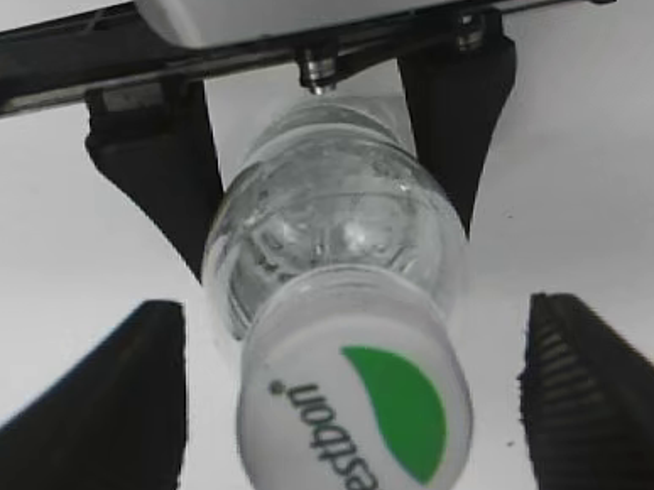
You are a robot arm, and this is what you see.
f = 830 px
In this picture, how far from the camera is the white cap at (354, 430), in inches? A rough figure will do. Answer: 4 inches.
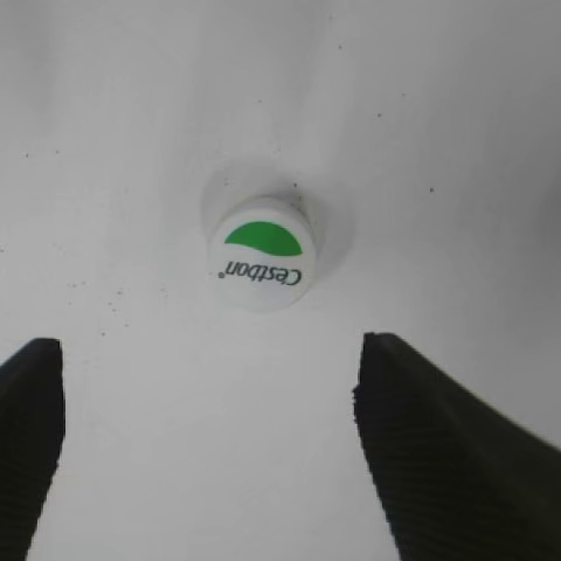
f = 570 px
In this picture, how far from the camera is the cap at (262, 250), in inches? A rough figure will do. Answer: 6 inches.
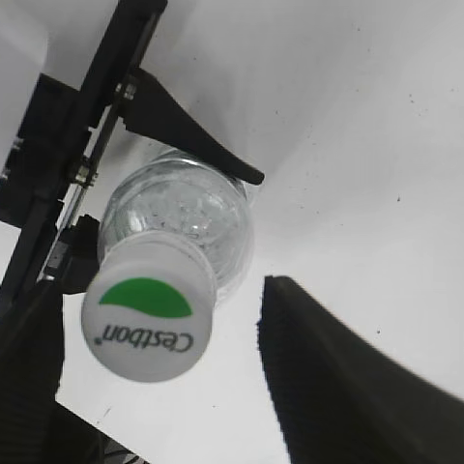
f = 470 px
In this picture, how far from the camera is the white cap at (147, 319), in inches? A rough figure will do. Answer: 4 inches.
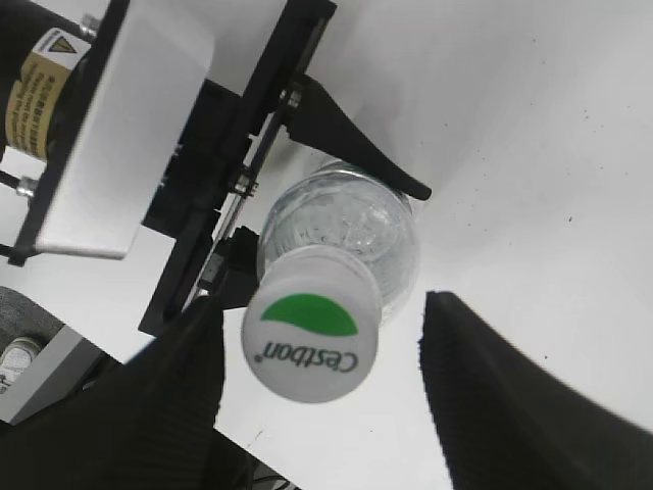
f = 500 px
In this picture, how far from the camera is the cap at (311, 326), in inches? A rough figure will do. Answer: 4 inches.
